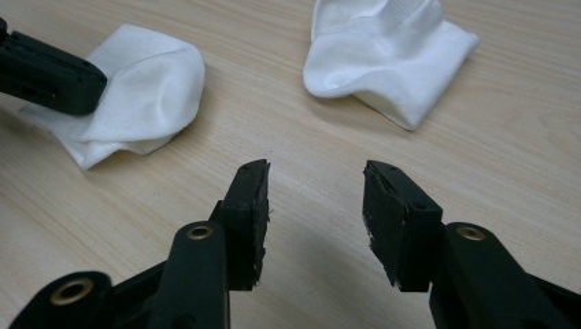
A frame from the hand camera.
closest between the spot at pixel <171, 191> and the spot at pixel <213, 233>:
the spot at pixel <213, 233>
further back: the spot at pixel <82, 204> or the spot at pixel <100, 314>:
the spot at pixel <82, 204>
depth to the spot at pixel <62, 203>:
14 cm
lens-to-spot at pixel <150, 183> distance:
15 cm
